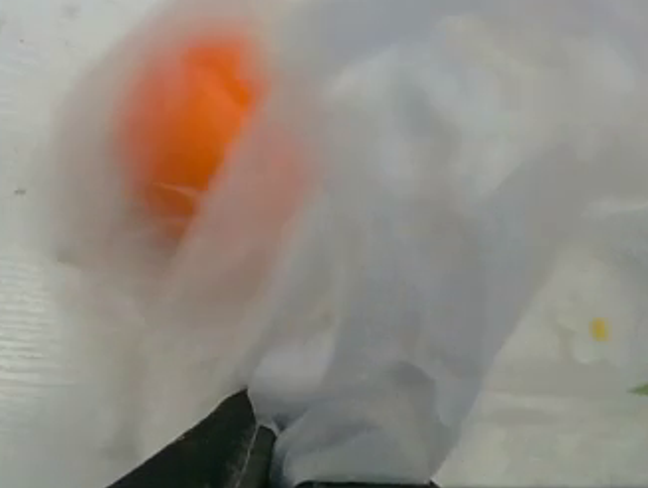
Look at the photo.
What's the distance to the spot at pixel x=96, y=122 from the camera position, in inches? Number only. 11.4
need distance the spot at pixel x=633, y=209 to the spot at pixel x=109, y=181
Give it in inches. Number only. 9.4
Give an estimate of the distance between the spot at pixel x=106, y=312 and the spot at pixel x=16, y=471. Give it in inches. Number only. 2.3
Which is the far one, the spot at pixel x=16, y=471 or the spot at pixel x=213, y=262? spot at pixel x=213, y=262
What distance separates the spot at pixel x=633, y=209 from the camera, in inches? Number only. 14.3
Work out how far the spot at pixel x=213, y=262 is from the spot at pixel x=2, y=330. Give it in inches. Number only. 2.9
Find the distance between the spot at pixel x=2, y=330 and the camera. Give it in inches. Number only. 10.0
